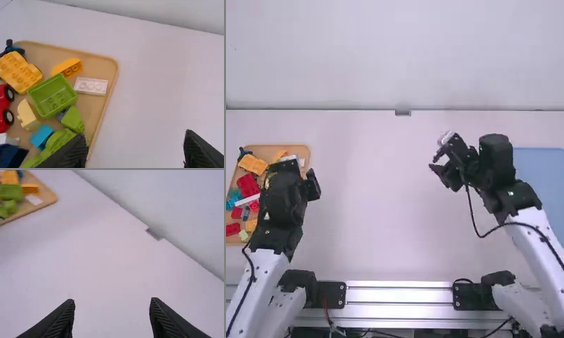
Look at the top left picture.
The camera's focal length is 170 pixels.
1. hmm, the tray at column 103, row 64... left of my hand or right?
left
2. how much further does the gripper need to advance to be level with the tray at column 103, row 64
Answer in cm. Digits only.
29.1
